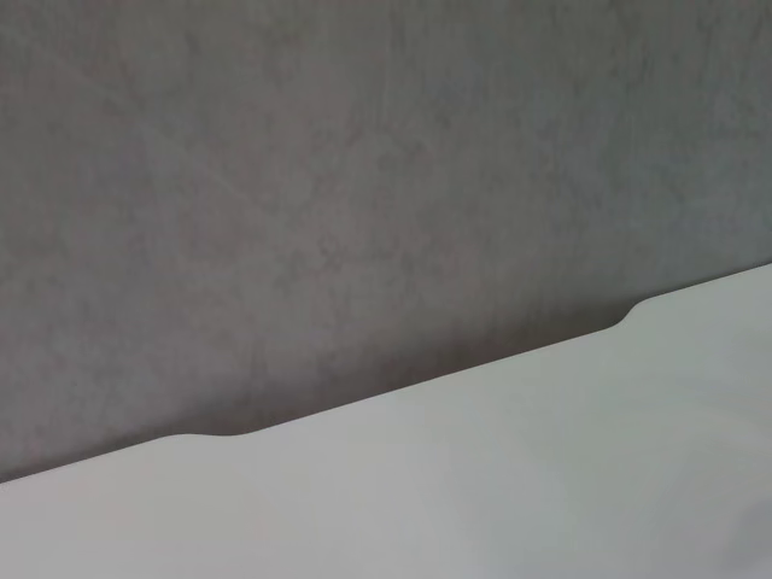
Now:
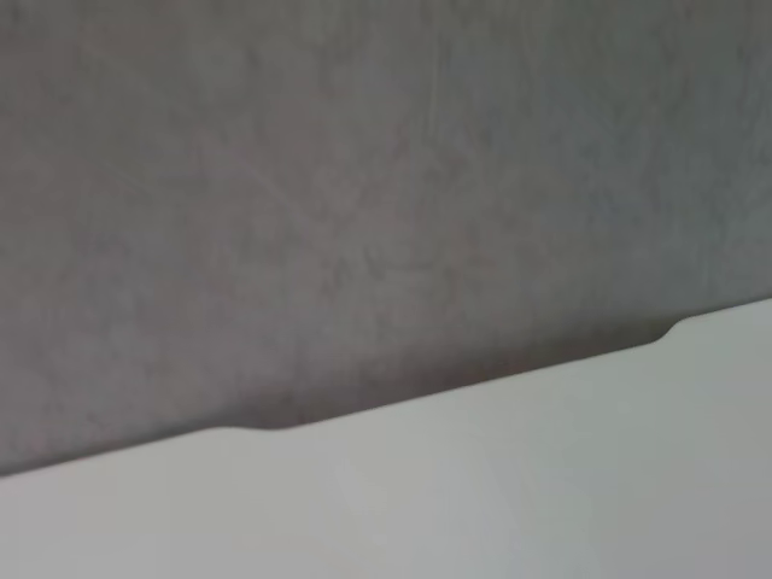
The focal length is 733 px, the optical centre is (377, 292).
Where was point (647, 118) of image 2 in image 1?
[605, 98]
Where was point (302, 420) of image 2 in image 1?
[260, 419]
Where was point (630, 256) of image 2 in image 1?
[589, 238]
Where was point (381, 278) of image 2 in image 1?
[338, 271]
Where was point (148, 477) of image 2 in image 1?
[100, 489]
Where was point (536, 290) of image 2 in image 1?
[496, 276]
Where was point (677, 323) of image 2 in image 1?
[636, 305]
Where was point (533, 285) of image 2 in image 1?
[493, 271]
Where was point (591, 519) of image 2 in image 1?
[557, 515]
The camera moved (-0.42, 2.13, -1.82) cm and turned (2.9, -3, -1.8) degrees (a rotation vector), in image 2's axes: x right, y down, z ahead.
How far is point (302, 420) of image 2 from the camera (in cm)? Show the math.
Match in image 1: (260, 419)
Lens distortion: small
Corrected for the turn = (260, 419) rotated by (-2.9, 3, 1.8) degrees = (294, 453)
Disparity in y = 453 − 420 = 33 px
Pixels from centre = 453 − 292 = 161 px
Depth = (focal length × move down − pixels from centre × move ahead) ÷ disparity = (733 × 2.13 − 161 × (-1.82)) ÷ 33 = (1561.29 − (-293.02)) ÷ 33 = 1854.31 ÷ 33 = 56.2 cm
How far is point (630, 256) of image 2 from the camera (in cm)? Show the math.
Match in image 1: (589, 238)
Lens distortion: small
Corrected for the turn = (589, 238) rotated by (-2.9, 3, 1.8) degrees = (632, 282)
Disparity in y = 282 − 256 = 26 px
Pixels from centre = 282 − 292 = -10 px
Depth = (focal length × move down − pixels from centre × move ahead) ÷ disparity = (733 × 2.13 − (-10) × (-1.82)) ÷ 26 = (1561.29 − 18.2) ÷ 26 = 1543.09 ÷ 26 = 59.3 cm
